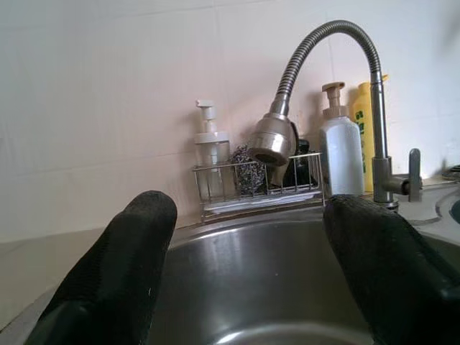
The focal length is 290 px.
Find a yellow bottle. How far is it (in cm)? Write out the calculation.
Location: (361, 111)
Edges: (359, 85), (367, 191)
Size in pixels = √((367 − 359)² + (191 − 85)²) = 106 px
Physical size ≈ 18.3 cm
Distance from the camera = focal length × physical size / size in pixels = 290 × 18.3 / 106 = 50.1 cm
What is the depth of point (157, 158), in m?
0.51
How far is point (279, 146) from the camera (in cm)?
25.8
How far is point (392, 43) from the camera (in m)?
0.52
